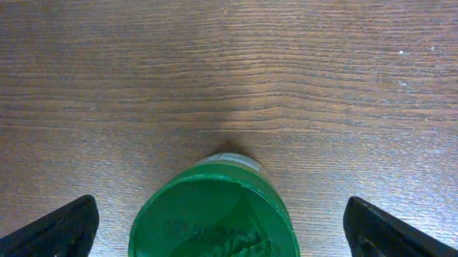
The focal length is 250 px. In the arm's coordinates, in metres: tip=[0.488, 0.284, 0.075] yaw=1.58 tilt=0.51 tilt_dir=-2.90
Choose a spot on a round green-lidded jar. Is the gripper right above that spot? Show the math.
Round green-lidded jar: at (214, 215)
Going straight down, the gripper lands at: (217, 210)
Gap right in the picture ≈ -0.001 m
Gap up in the picture ≈ 0.000 m
Picture right, in the arm's axes = (cos(yaw), sin(yaw)) = (cos(1.58), sin(1.58)) = (-0.009, 1.000)
Picture up, in the arm's axes = (-sin(yaw), cos(yaw)) = (-1.000, -0.009)
Move = gap right × picture right + gap up × picture up = -0.001 × (-0.009, 1.000) + 0.000 × (-1.000, -0.009) = (0.000, -0.001) m
Goal = tip + move = (0.488, 0.284) + (0.000, -0.001) = (0.488, 0.283) m
Length of the move = √(0.000² + (-0.001)²) = 0.001 m
Lined up (within 0.02 m)? 0.001 < 0.02, so yes
